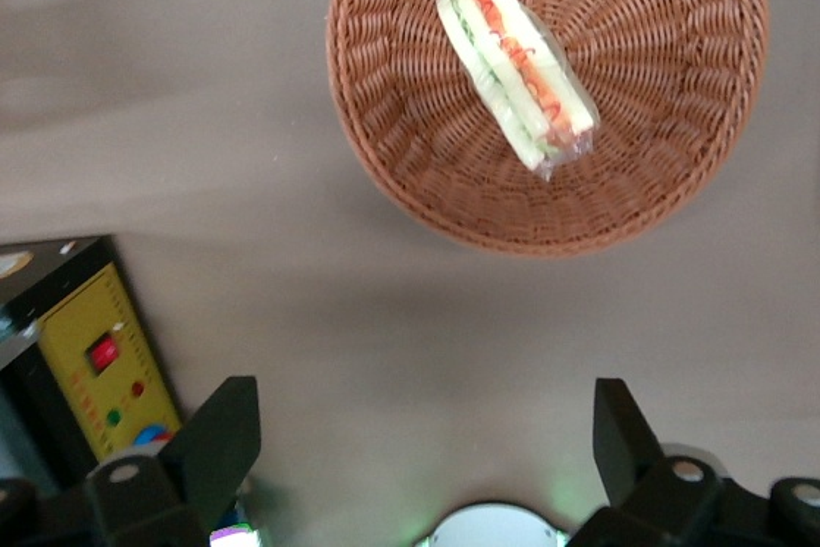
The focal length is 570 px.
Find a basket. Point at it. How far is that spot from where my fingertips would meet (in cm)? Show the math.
Where the fingertips would meet: at (431, 384), depth ≈ 16.3 cm
Basket: at (396, 65), depth ≈ 43.1 cm
Forward = object depth − fingertip depth = 43.1 − 16.3 = 26.8 cm
Right of the fingertips ≈ -4.6 cm
Down from the fingertips ≈ -15.7 cm
Straight-line distance = √(forward² + right² + down²) = √(26.8² + (-4.6)² + (-15.7)²) = 31.4 cm
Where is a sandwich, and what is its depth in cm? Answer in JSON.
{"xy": [514, 65], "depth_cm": 34.7}
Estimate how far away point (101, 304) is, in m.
0.488
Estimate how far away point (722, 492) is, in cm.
10.1
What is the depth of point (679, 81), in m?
0.424
